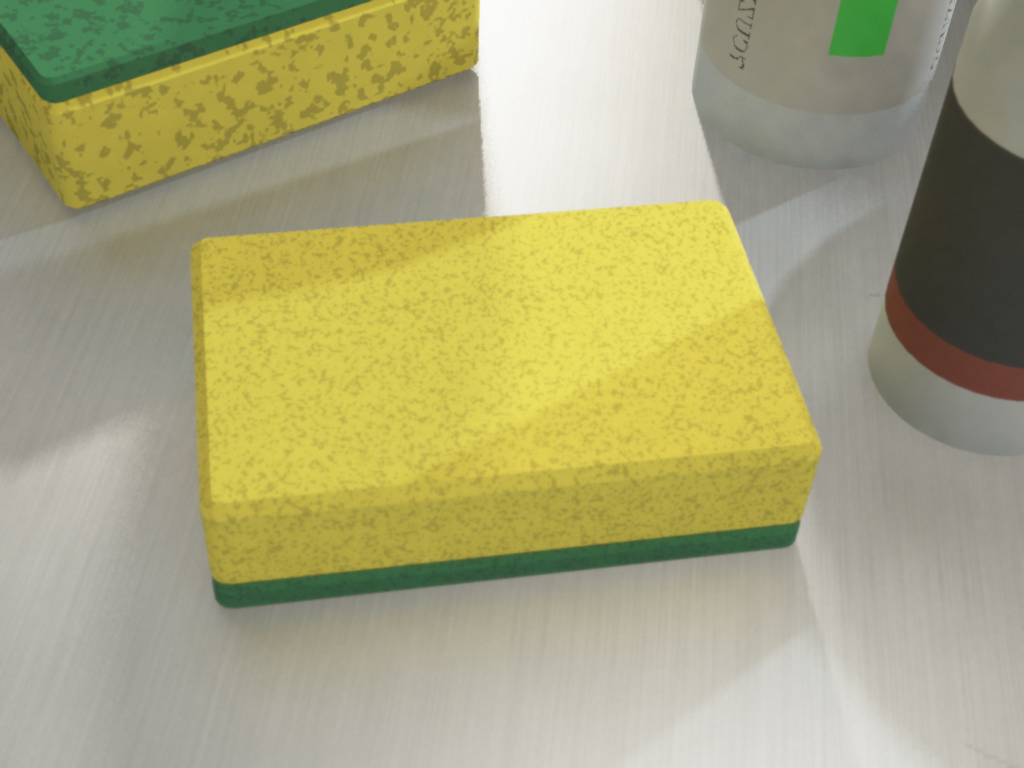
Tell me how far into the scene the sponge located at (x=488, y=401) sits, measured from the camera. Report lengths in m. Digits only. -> 0.249
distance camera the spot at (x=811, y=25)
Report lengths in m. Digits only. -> 0.311
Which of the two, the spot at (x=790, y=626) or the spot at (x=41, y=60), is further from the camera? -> spot at (x=41, y=60)
